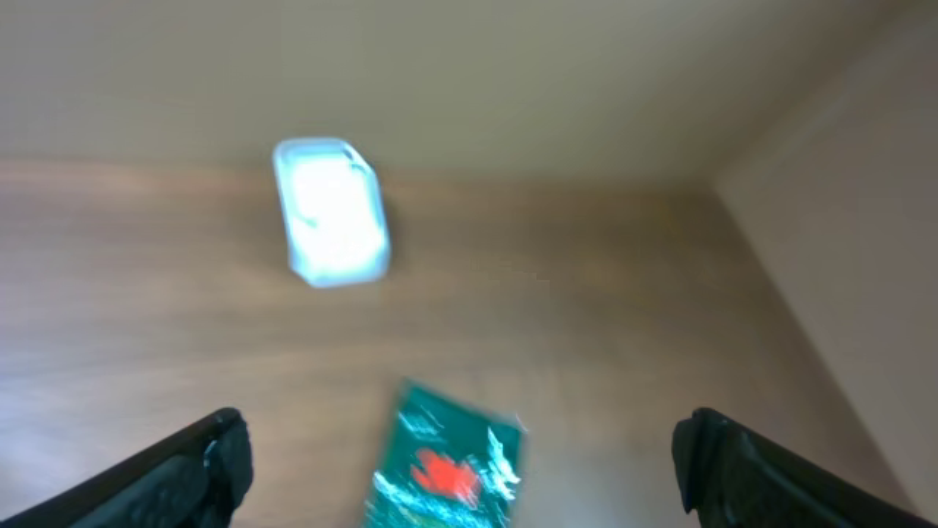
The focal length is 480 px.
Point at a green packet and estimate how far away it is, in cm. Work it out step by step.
Position in the image: (444, 483)
Edge pixels: (385, 454), (517, 488)
Apparent span = √((517 − 385)² + (488 − 454)²) = 136 px
Physical span ≈ 13.5 cm
Distance = focal length × physical span ÷ apparent span = 480 × 13.5 ÷ 136 = 47.6 cm
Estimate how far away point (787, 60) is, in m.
0.645
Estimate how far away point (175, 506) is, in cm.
7.3
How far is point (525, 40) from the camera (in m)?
0.515
